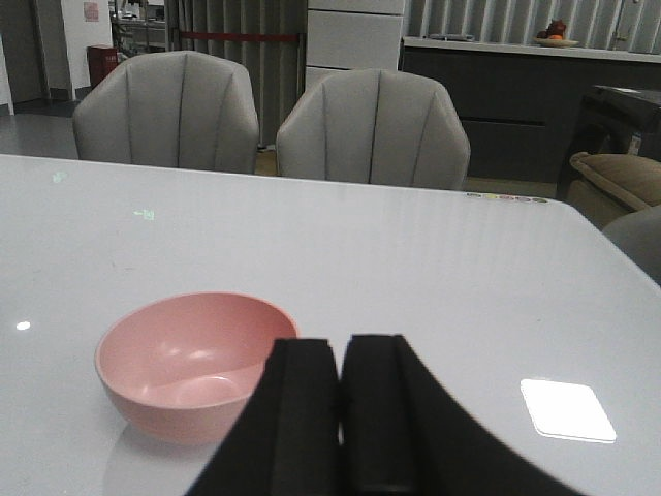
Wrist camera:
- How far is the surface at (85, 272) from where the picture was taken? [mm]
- 552 mm
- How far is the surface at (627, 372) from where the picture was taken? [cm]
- 44.5 cm
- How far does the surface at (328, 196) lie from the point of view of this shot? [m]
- 0.835 m
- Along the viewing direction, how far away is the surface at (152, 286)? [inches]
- 20.9 in
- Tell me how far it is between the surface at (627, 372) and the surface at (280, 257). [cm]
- 37.2 cm
